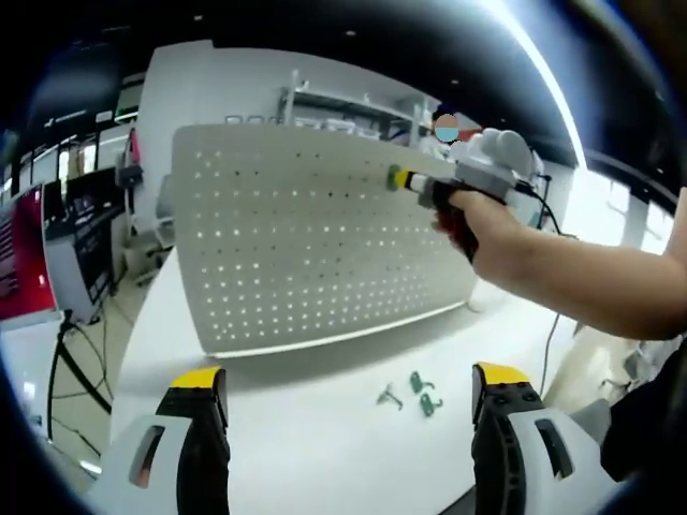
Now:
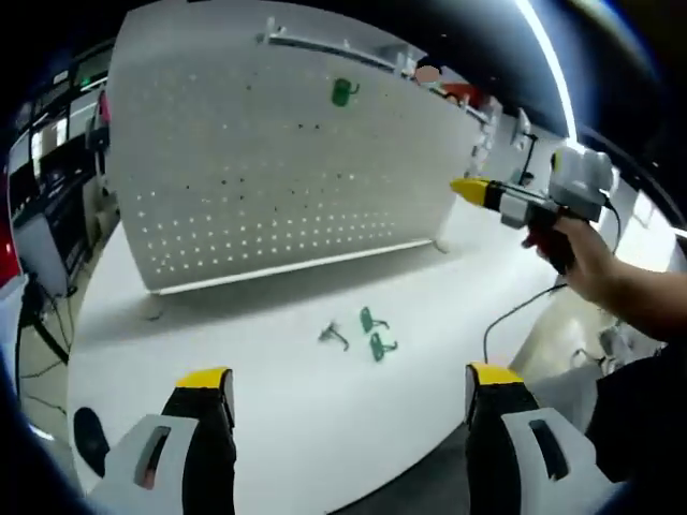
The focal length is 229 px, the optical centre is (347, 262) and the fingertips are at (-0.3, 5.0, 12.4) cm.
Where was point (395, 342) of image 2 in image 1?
[440, 400]
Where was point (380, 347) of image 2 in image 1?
[430, 405]
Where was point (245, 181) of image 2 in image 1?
[293, 248]
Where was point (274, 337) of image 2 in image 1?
[334, 401]
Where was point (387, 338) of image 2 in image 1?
[434, 397]
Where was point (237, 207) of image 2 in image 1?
[285, 273]
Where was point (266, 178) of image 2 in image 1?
[311, 245]
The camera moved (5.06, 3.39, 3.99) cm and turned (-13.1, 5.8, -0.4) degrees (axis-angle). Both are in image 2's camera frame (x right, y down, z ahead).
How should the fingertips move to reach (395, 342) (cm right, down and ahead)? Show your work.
In image 1: (440, 400)
Lens distortion: too large to triangulate
Depth ≈ 33.0 cm
Right of the camera ≈ 7.4 cm
Down from the camera ≈ 12.3 cm
From the fingertips = (right, down, depth) - fingertips = (7.4, 12.3, 33.0) - (-0.3, 5.0, 12.4) = (7.7, 7.3, 20.6) cm
Is that point where the fingertips would close? no
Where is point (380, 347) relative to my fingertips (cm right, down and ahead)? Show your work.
In image 1: (430, 405)
Lens distortion: too large to triangulate
Depth ≈ 30.2 cm
Right of the camera ≈ 4.7 cm
Down from the camera ≈ 11.9 cm
From the fingertips = (right, down, depth) - fingertips = (4.7, 11.9, 30.2) - (-0.3, 5.0, 12.4) = (5.0, 6.9, 17.8) cm
Is that point where the fingertips would close? no
